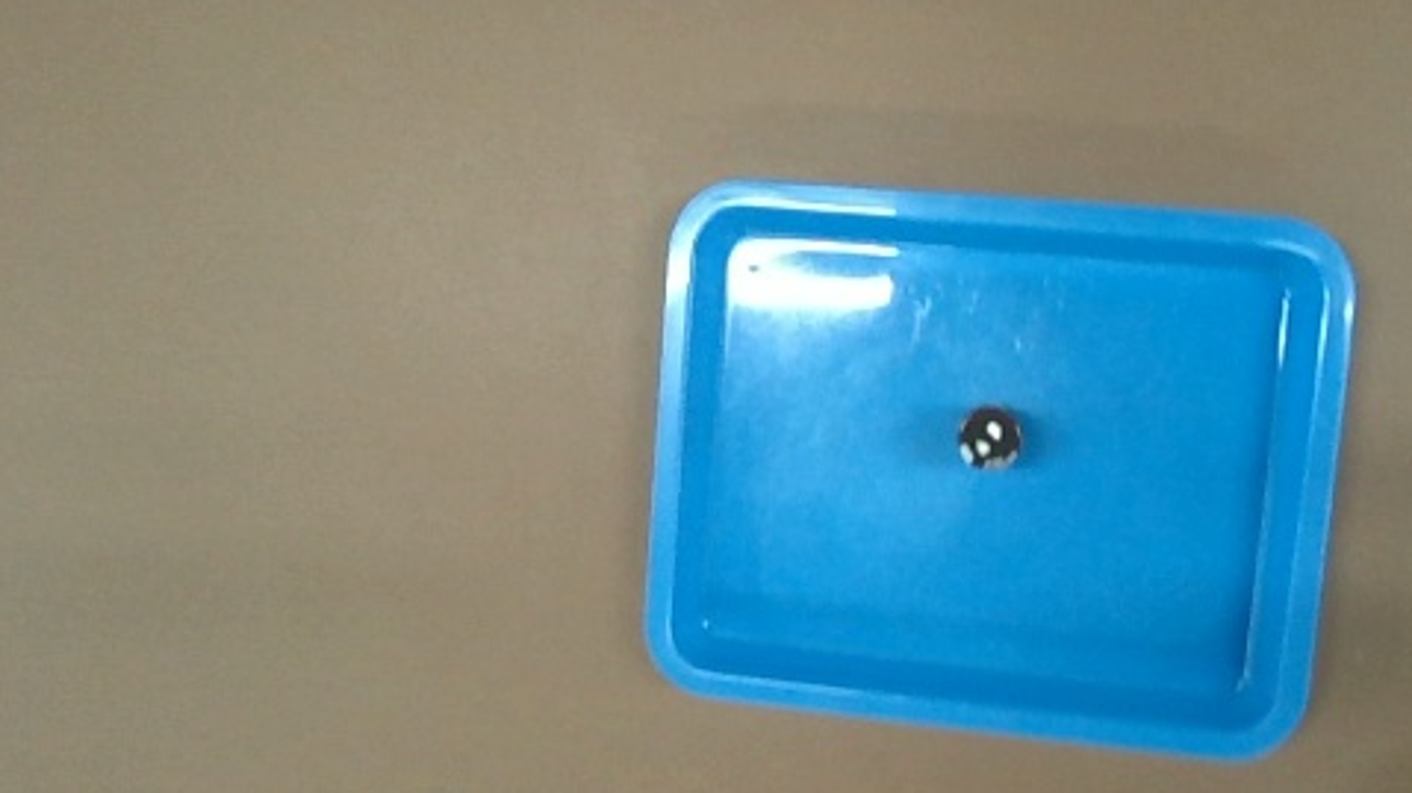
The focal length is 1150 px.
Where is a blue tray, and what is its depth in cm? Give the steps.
Position in the image: (1112, 591)
Edges: (659, 434), (1331, 495)
Span in the image = sqrt((1331 - 659)^2 + (495 - 434)^2) = 675 px
True span: about 33.3 cm
Distance = focal length * true span / span in the image = 1150 * 33.3 / 675 = 56.7 cm
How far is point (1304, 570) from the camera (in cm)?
55.1
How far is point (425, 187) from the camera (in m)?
0.613
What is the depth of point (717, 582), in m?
0.612
